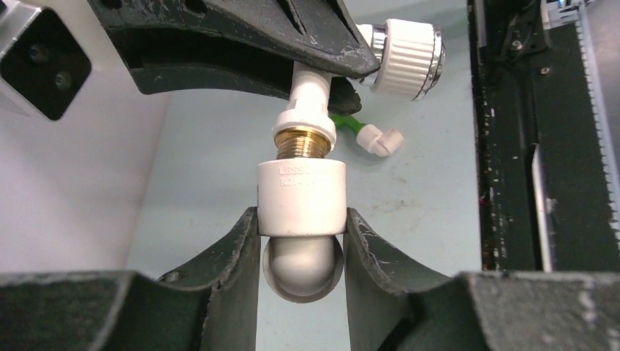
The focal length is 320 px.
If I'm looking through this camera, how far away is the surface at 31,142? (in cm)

About 57.0cm from the camera.

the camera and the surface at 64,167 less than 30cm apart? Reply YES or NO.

NO

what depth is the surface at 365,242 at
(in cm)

Around 10.0cm.

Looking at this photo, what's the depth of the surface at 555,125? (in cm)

40.2cm.

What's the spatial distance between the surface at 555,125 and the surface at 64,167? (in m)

Best guess: 0.831m.

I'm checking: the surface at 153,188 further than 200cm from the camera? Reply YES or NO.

NO

